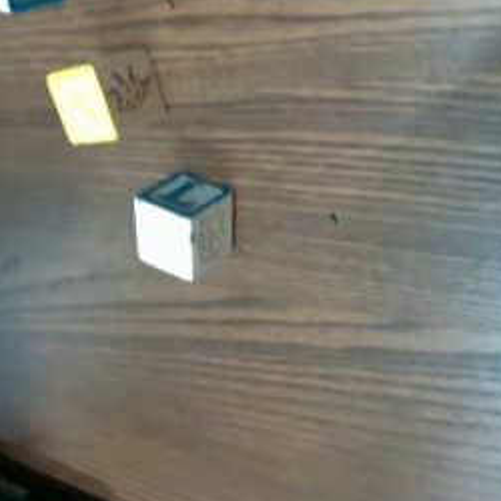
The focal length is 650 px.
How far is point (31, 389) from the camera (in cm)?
45.9
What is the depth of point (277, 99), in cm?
24.4
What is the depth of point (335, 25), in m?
0.22
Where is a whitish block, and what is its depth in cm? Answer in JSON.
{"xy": [187, 203], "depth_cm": 26.3}
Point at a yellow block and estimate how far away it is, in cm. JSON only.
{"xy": [75, 83], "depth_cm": 25.4}
